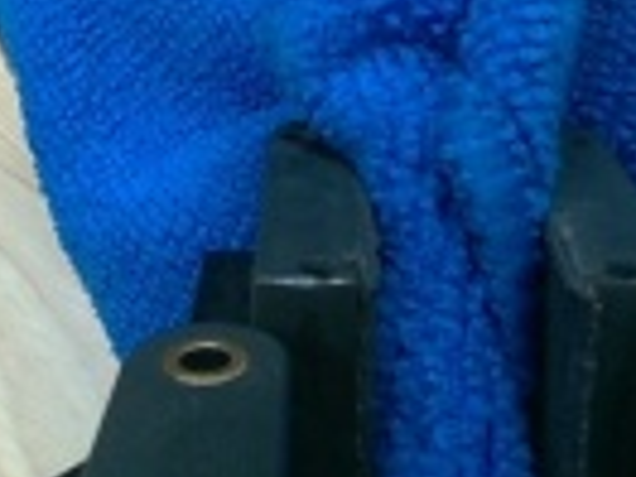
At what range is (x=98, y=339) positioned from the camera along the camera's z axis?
19.0 centimetres

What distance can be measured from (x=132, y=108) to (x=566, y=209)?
0.069 m

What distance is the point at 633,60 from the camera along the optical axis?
0.356 ft

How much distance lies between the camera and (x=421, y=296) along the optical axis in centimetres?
8.9

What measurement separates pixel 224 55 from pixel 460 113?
0.143 ft

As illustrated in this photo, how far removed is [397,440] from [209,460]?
2.7 cm

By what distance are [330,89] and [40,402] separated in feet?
0.358

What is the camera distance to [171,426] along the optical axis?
0.066 meters

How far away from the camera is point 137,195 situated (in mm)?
130

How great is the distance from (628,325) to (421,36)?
0.036 meters

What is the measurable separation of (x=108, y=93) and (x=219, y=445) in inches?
3.39

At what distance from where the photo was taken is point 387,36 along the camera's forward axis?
0.099m

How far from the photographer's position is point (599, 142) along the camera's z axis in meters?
0.102

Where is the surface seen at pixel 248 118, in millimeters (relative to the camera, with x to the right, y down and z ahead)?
(-8, -14, 121)

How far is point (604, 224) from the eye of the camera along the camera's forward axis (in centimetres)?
8.5

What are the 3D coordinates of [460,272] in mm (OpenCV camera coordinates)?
(12, 3, 89)

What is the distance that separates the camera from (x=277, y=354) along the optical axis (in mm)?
73

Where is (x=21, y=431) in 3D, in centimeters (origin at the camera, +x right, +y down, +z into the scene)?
(-5.0, 3.2, 18.2)
